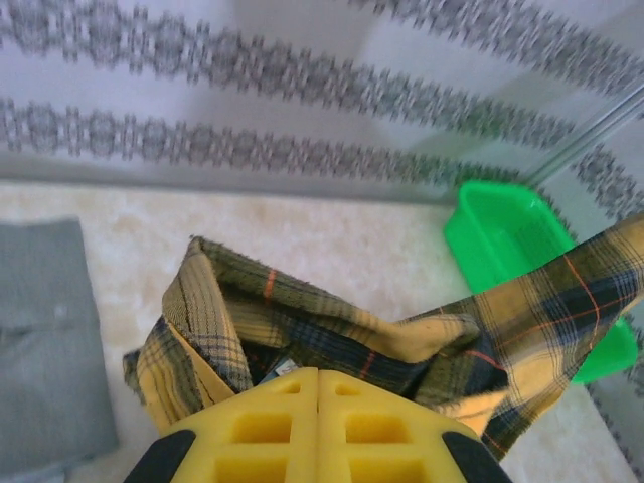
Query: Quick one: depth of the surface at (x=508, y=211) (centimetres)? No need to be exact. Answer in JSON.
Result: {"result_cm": 84}
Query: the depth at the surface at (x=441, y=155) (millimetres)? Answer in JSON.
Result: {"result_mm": 715}
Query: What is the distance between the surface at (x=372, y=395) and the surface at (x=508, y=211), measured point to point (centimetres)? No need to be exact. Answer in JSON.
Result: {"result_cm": 87}
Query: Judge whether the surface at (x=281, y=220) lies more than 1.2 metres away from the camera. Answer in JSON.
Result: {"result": false}
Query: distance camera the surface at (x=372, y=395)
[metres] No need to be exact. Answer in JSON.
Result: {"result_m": 0.08}
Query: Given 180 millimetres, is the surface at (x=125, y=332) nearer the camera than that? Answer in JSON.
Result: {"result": false}
